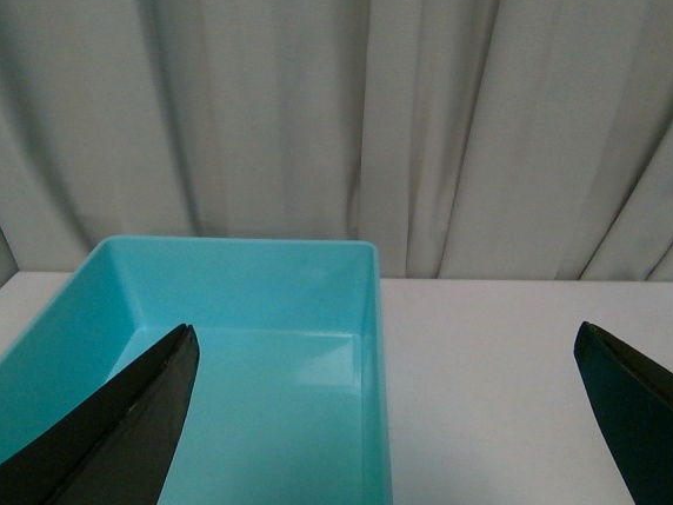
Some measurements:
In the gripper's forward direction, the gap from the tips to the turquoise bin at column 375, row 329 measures 16 cm.
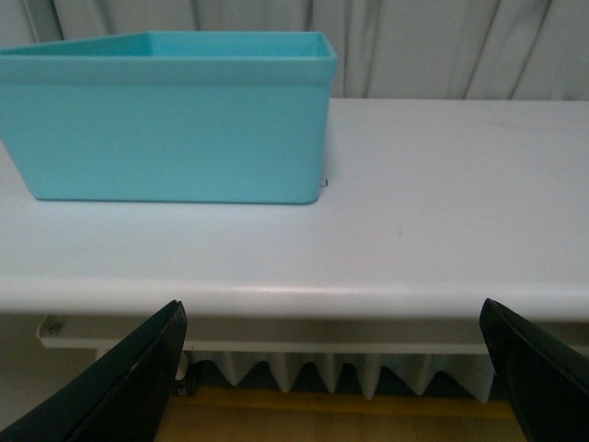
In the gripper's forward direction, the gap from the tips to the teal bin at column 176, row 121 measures 20 cm.
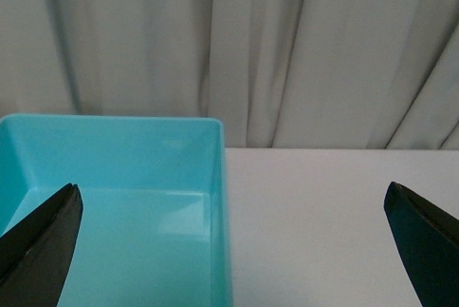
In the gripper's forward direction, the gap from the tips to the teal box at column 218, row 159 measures 22 cm.
